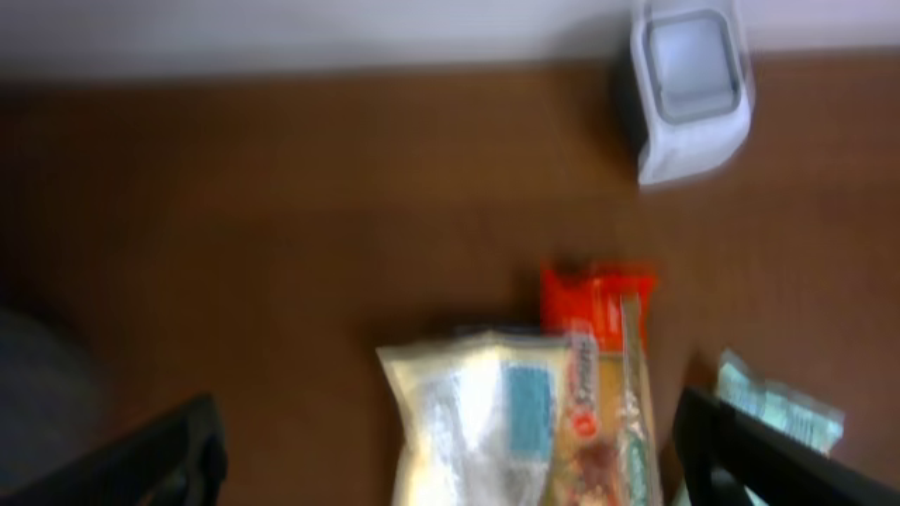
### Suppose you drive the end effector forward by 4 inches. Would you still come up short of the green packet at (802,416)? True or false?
true

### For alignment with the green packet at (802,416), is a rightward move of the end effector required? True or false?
true

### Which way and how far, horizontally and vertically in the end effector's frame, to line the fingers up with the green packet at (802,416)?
right 10.0 inches; down 6.9 inches

